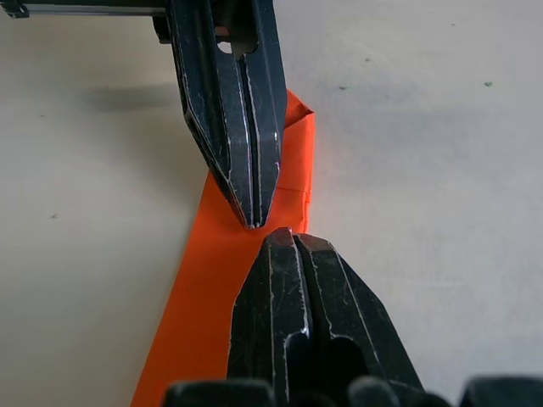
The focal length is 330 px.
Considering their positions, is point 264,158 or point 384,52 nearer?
point 264,158

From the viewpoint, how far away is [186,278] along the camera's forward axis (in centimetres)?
10.2

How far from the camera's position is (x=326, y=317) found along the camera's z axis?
6.1 cm

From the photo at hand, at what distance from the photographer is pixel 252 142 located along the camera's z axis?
0.101 metres

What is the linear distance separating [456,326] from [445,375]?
1.5cm

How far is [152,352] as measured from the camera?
0.090 metres

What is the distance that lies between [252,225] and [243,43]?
5.8cm

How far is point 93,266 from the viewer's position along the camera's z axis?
0.102 meters

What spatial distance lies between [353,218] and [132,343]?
0.258 feet

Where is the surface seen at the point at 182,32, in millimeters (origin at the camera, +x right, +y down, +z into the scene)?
(-25, -48, 95)

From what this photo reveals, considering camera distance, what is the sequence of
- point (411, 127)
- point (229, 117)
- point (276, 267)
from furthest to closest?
1. point (411, 127)
2. point (229, 117)
3. point (276, 267)

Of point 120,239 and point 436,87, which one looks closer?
point 120,239

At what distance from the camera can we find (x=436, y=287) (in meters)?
0.105

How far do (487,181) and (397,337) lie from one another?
0.099m

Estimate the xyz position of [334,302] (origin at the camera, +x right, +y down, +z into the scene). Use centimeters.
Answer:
(1.2, 2.0, 6.4)

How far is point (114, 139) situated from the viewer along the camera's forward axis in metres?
0.126

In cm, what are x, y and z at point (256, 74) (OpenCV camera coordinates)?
(-0.4, -3.8, 9.9)

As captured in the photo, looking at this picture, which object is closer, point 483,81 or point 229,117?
point 229,117

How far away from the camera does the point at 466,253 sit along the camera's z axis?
113mm

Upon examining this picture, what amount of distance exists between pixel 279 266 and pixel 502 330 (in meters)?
0.079

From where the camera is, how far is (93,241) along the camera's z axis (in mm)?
107

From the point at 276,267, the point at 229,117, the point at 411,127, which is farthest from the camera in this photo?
the point at 411,127
